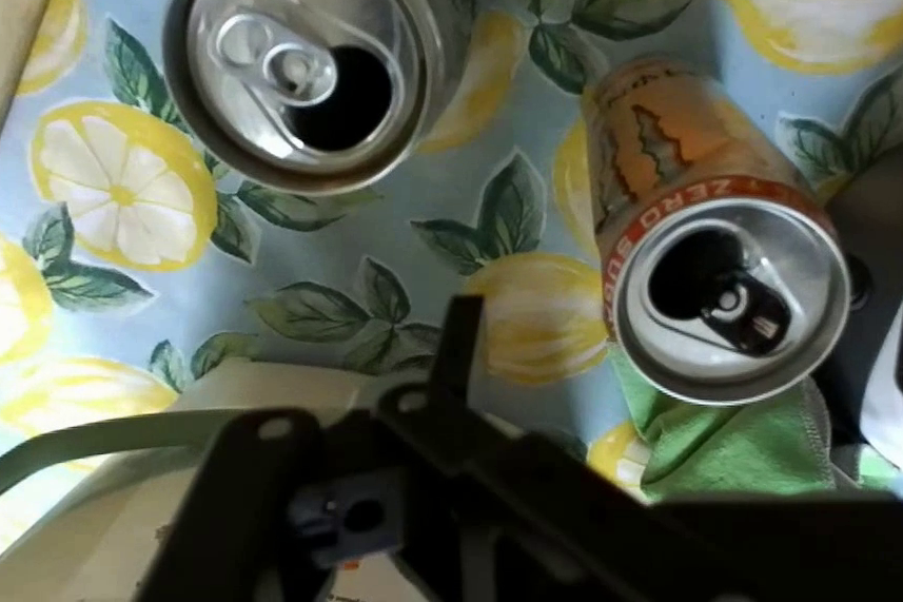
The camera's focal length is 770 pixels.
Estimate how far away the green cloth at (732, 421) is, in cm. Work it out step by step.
True size ≈ 8.9 cm
Edges: (634, 426), (828, 418)
Size in pixels = sqrt((828 - 634)^2 + (426 - 418)^2) = 194 px
Distance = focal length * true size / size in pixels = 770 * 8.9 / 194 = 35.3 cm
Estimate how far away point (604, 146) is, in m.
0.241
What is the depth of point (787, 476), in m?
0.319
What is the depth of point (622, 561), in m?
0.076
